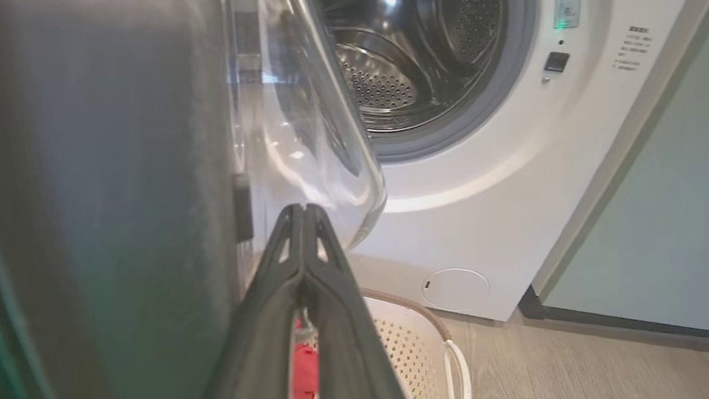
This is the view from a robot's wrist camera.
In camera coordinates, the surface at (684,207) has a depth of 53.1cm.
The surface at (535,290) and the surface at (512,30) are 46.6cm apart.
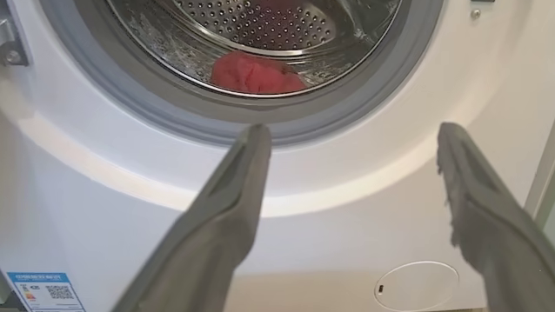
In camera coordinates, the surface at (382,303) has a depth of 59.6cm.
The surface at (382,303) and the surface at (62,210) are 39.7cm apart.
